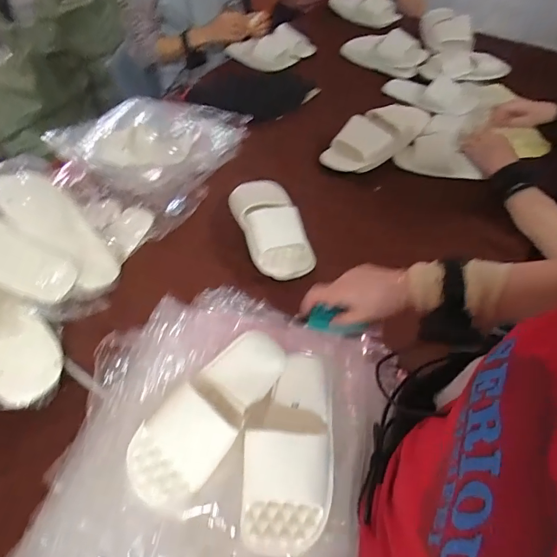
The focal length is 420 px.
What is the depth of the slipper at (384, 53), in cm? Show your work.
Edge pixels: (341, 46), (417, 72)
True size parallel to the image plane ≈ 23.7 cm
Size in the image = √((417 − 341)² + (72 − 46)²) = 80 px
Depth = focal length × true size ÷ size in the image = 420 × 23.7 ÷ 80 = 124.4 cm
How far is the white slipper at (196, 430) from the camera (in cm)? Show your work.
Edge pixels: (277, 342), (136, 493)
True size parallel to the image plane ≈ 27.2 cm
Size in the image = √((277 − 136)² + (493 − 342)²) = 207 px
Depth = focal length × true size ÷ size in the image = 420 × 27.2 ÷ 207 = 55.2 cm
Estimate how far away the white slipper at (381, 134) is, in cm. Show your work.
Edge pixels: (328, 168), (414, 107)
True size parallel to the image plane ≈ 24.5 cm
Size in the image = √((414 − 328)² + (168 − 107)²) = 105 px
Depth = focal length × true size ÷ size in the image = 420 × 24.5 ÷ 105 = 98.0 cm
